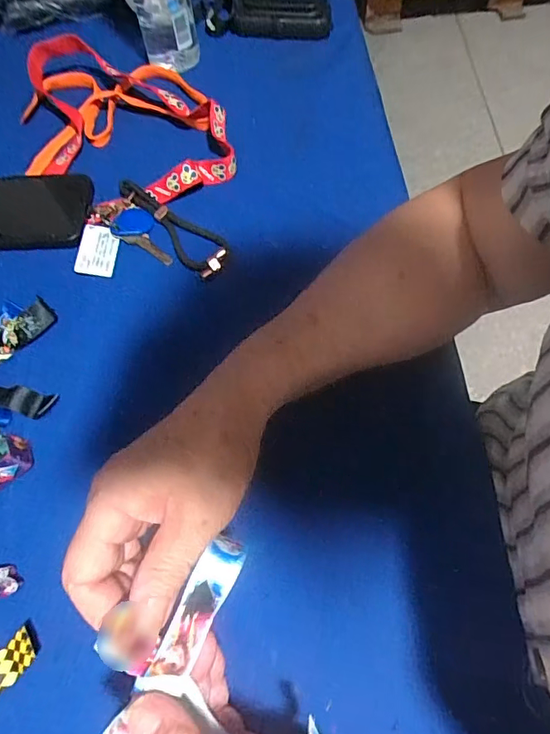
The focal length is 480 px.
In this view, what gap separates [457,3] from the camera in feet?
6.679

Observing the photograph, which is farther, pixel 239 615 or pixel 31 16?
pixel 31 16

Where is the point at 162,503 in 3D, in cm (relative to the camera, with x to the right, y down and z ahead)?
(-5.5, 6.7, 23.6)

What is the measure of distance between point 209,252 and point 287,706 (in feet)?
1.054

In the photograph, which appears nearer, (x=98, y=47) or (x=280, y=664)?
(x=280, y=664)

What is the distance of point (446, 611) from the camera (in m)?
0.287

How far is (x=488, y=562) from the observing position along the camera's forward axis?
299mm

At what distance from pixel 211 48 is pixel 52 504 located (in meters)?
0.496

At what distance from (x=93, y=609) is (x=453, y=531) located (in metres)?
0.222

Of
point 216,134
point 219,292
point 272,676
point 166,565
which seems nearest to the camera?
point 166,565

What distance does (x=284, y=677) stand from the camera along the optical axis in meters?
0.275

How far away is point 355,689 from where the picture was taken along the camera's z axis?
0.273 meters

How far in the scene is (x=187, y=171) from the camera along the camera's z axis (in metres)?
0.420

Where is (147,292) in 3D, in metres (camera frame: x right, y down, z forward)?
(-0.105, -0.061, 0.396)

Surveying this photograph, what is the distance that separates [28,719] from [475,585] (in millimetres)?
272

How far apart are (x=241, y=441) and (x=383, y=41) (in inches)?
88.66

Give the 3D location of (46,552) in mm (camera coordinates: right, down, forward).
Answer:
(-148, 120, 311)

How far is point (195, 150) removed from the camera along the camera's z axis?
450mm

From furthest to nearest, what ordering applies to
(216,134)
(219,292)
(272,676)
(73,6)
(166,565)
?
(73,6), (216,134), (219,292), (272,676), (166,565)

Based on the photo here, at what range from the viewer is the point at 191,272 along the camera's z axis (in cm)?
39.7

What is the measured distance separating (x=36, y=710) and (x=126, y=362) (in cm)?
22.2

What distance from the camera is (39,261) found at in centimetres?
41.3

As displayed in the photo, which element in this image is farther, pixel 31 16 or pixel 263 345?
pixel 31 16
